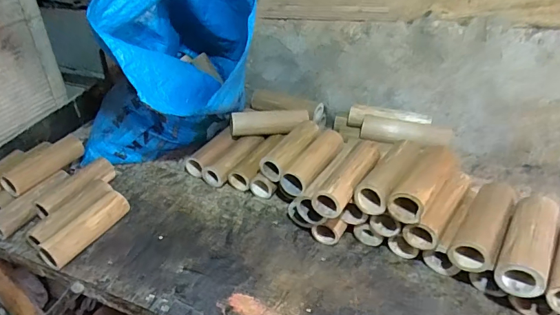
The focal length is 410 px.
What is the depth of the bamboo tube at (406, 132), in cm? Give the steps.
Edge pixels: (361, 126), (452, 140)
Real size ≈ 20.1 cm
Size in the image = √((452 - 361)² + (140 - 126)²) = 92 px
Distance from the camera = focal length · real size / size in the image = 410 · 20.1 / 92 = 89.6 cm
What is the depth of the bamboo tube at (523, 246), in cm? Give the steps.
Edge pixels: (538, 195), (517, 297)
Real size ≈ 15.1 cm
Size in the image = √((538 - 517)² + (297 - 195)²) = 104 px
Distance from the camera = focal length · real size / size in the image = 410 · 15.1 / 104 = 59.5 cm
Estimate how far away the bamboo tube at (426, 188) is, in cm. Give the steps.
Edge pixels: (449, 147), (395, 219)
Real size ≈ 14.8 cm
Size in the image = √((449 - 395)² + (219 - 147)²) = 90 px
Distance from the camera = focal length · real size / size in the image = 410 · 14.8 / 90 = 67.4 cm
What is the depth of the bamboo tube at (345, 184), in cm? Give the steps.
Edge pixels: (375, 143), (319, 214)
Real size ≈ 15.5 cm
Size in the image = √((375 - 319)² + (214 - 143)²) = 90 px
Distance from the camera = focal length · real size / size in the image = 410 · 15.5 / 90 = 70.6 cm
